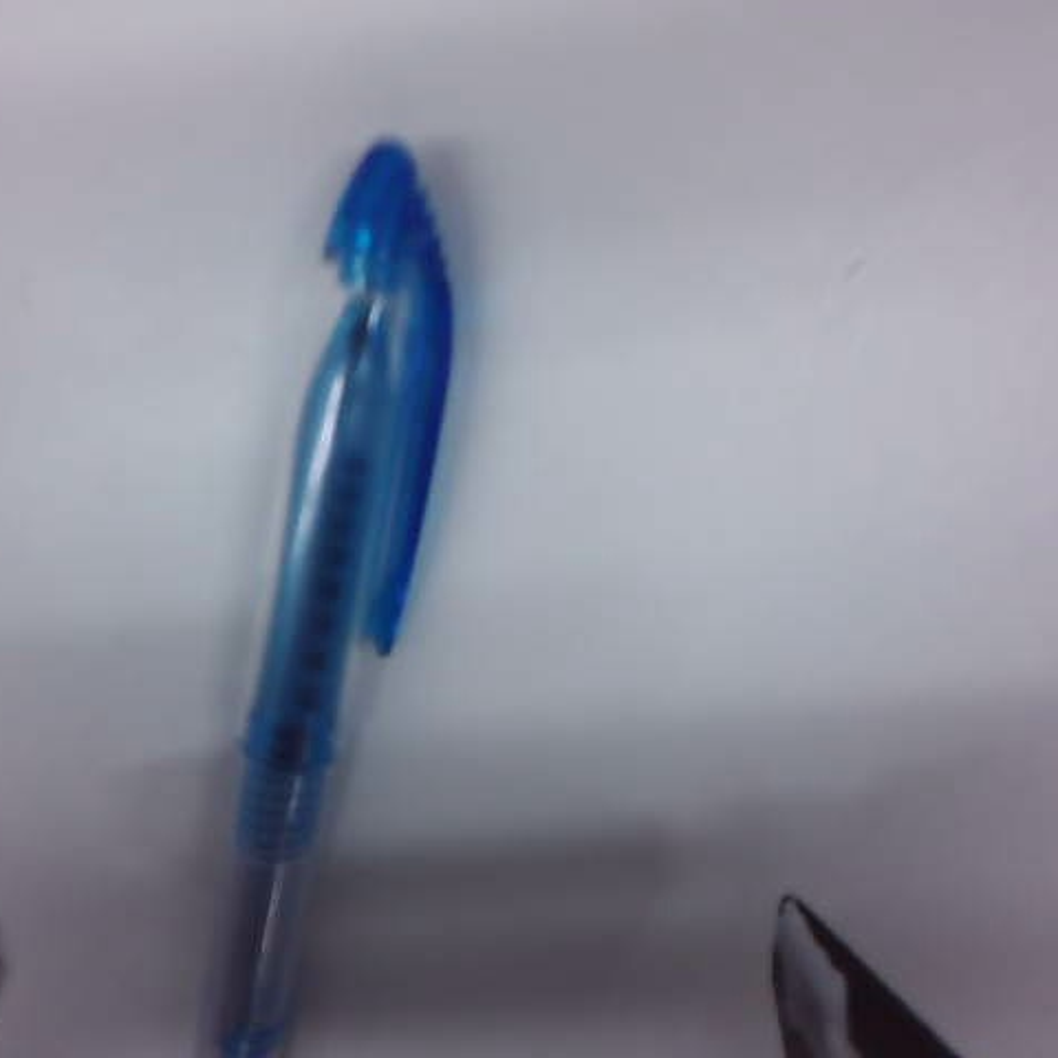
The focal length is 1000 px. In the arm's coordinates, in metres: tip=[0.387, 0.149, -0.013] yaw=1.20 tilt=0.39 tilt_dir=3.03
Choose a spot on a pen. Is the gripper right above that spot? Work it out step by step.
Pen: at (307, 728)
Where the gripper would land: (438, 765)
Error right in the picture ≈ -0.015 m
Error up in the picture ≈ 0.008 m
Picture right, in the arm's axes = (cos(yaw), sin(yaw)) = (cos(1.20), sin(1.20)) = (0.362, 0.932)
Picture up, in the arm's axes = (-sin(yaw), cos(yaw)) = (-0.932, 0.362)
Move = error right × picture right + error up × picture up = -0.015 × (0.362, 0.932) + 0.008 × (-0.932, 0.362) = (-0.013, -0.011) m
Goal = tip + move = (0.387, 0.149) + (-0.013, -0.011) = (0.374, 0.138) m
Length of the move = √((-0.013)² + (-0.011)²) = 0.017 m
Lined up (within 0.02 m)? 0.017 < 0.02, so yes
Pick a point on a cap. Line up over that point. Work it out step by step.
Cap: at (382, 375)
Where the gripper would land: (438, 765)
Error right in the picture ≈ -0.005 m
Error up in the picture ≈ 0.051 m
Picture right, in the arm's axes = (cos(yaw), sin(yaw)) = (cos(1.20), sin(1.20)) = (0.362, 0.932)
Picture up, in the arm's axes = (-sin(yaw), cos(yaw)) = (-0.932, 0.362)
Move = error right × picture right + error up × picture up = -0.005 × (0.362, 0.932) + 0.051 × (-0.932, 0.362) = (-0.049, 0.014) m
Goal = tip + move = (0.387, 0.149) + (-0.049, 0.014) = (0.338, 0.163) m
Length of the move = √((-0.049)² + 0.014²) = 0.051 m
Lined up already (within 0.02 m)? 0.051 ≥ 0.02, so no
